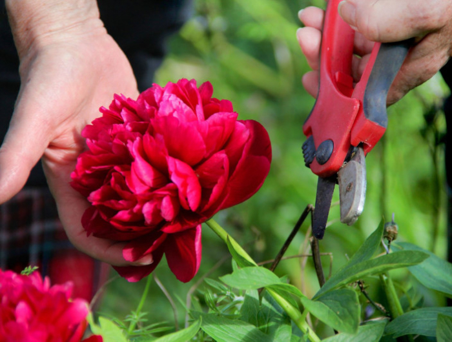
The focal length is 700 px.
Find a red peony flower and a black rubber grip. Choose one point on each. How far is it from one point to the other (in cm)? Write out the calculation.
Red peony flower: pixel (166, 172), depth ≈ 36.6 cm
Black rubber grip: pixel (383, 79), depth ≈ 39.7 cm
Gap in the image plane ≈ 13.2 cm
Depth gap = 39.7 − 36.6 = 3.1 cm
Straight-line distance = √(gap in the image plane² + depth gap²) = √(13.2² + 3.1²) = 13.6 cm
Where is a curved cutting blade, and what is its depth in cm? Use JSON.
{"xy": [352, 188], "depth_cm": 37.5}
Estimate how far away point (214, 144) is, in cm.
36.1
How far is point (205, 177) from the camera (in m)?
0.363
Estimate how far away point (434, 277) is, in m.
0.372
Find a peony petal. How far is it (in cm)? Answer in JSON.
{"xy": [249, 167], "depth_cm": 37.1}
